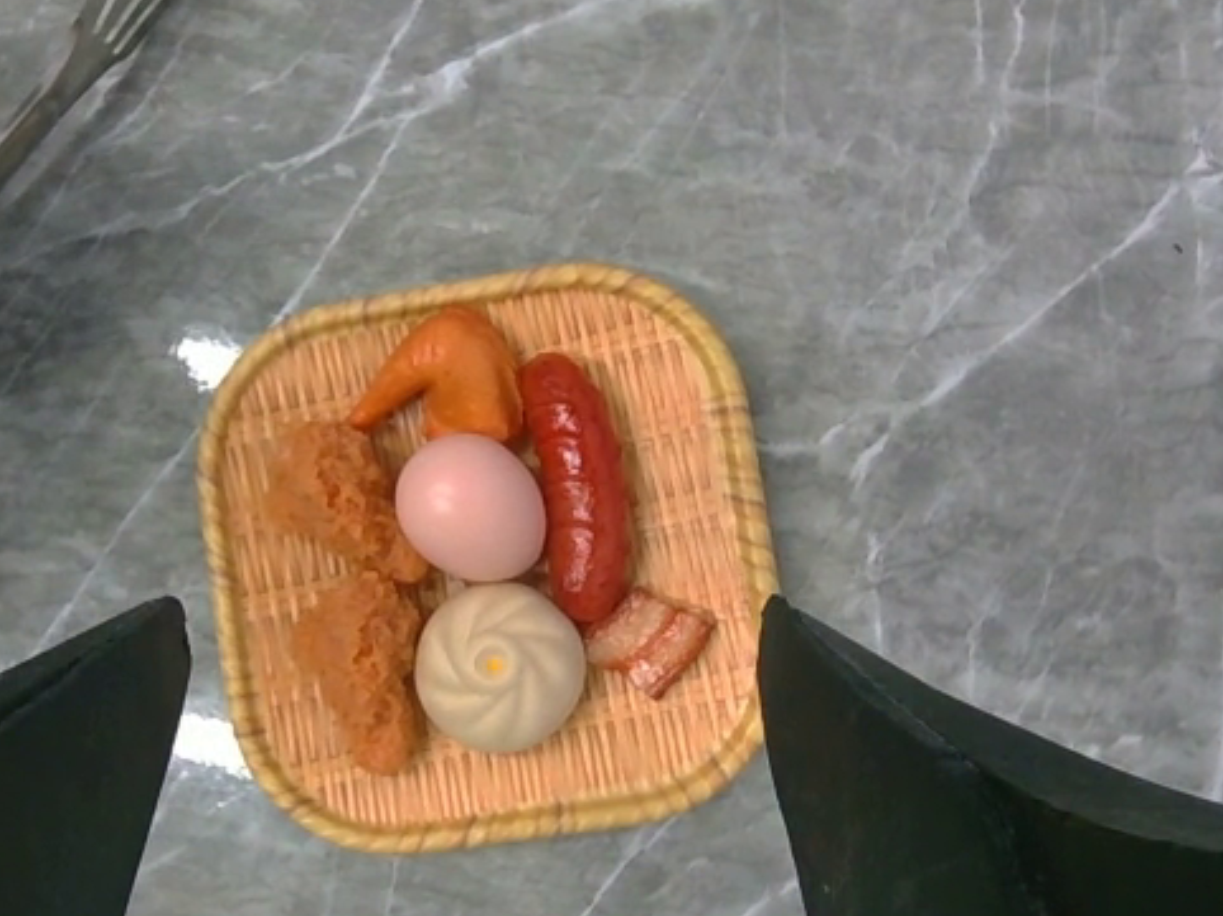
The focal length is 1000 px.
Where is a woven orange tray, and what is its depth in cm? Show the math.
Position in the image: (630, 759)
Opposite edges: (451, 284), (530, 836)
Size in pixels = sqrt((530 - 451)**2 + (836 - 284)**2) = 558 px
Actual size ~ 19.8 cm
Distance = focal length * actual size / size in pixels = 1000 * 19.8 / 558 = 35.5 cm
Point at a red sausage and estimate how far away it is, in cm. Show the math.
Position in the image: (564, 407)
Opposite edges: (561, 356), (601, 617)
Size in pixels = sqrt((601 - 561)**2 + (617 - 356)**2) = 264 px
Actual size ~ 9.2 cm
Distance = focal length * actual size / size in pixels = 1000 * 9.2 / 264 = 34.8 cm
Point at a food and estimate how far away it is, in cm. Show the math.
Position in the image: (501, 653)
Opposite edges: (423, 630), (573, 704)
Size in pixels = sqrt((573 - 423)**2 + (704 - 630)**2) = 167 px
Actual size ~ 5.7 cm
Distance = focal length * actual size / size in pixels = 1000 * 5.7 / 167 = 34.1 cm
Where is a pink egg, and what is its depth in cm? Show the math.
Position in the image: (468, 496)
Opposite edges: (397, 508), (544, 508)
Size in pixels = 544 - 397 = 147 px
Actual size ~ 5.0 cm
Distance = focal length * actual size / size in pixels = 1000 * 5.0 / 147 = 34.0 cm
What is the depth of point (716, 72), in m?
0.38
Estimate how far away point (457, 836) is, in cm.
34.9
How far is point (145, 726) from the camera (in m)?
0.13
